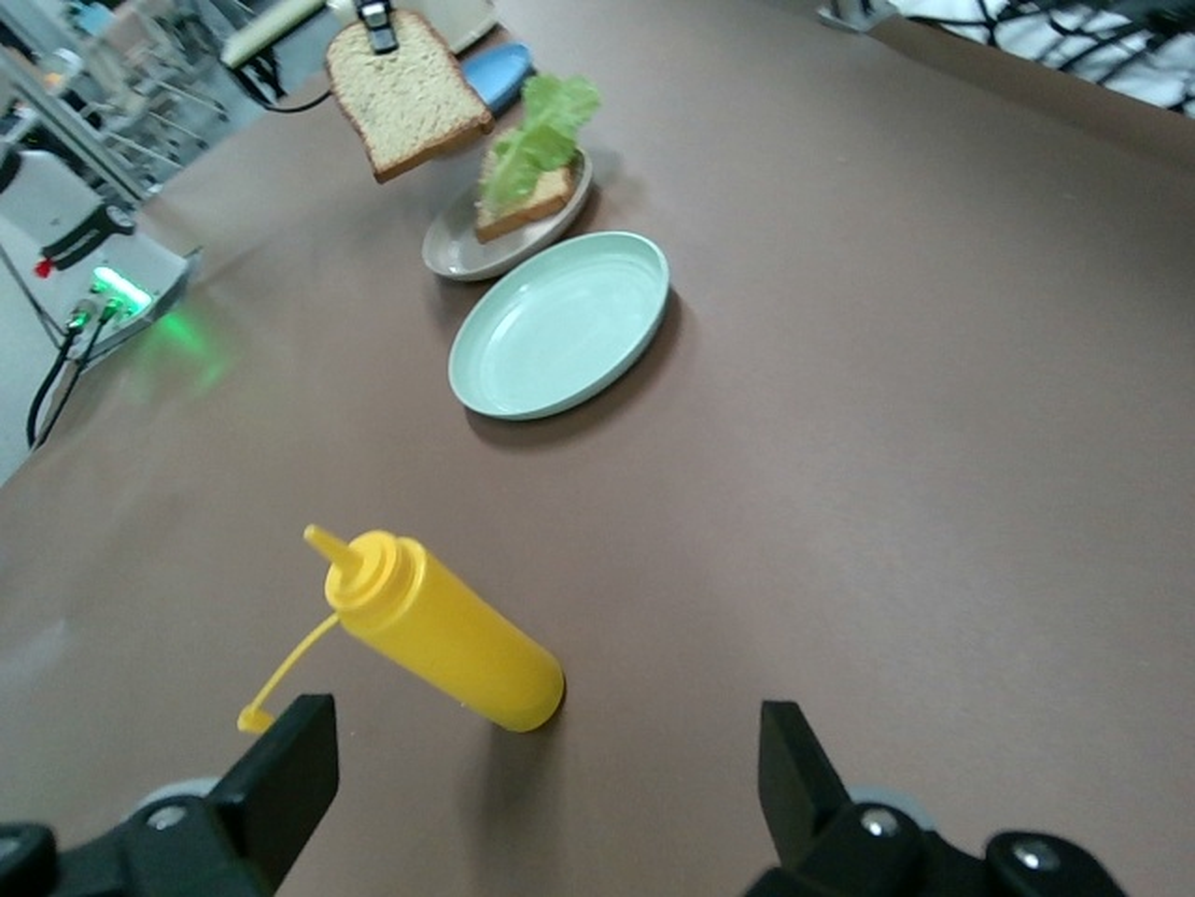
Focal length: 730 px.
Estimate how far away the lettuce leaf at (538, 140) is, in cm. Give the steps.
True size ≈ 15.2 cm
Edge pixels: (505, 208), (570, 78)
Size in pixels = √((570 - 505)² + (208 - 78)²) = 145 px
Depth = focal length × true size / size in pixels = 730 × 15.2 / 145 = 76.5 cm
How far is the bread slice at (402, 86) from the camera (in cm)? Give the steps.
True size ≈ 13.4 cm
Edge pixels: (346, 115), (456, 60)
Size in pixels = √((456 - 346)² + (115 - 60)²) = 123 px
Depth = focal length × true size / size in pixels = 730 × 13.4 / 123 = 79.5 cm
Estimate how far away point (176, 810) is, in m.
0.108
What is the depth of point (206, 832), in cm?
10.3
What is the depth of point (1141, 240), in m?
0.406
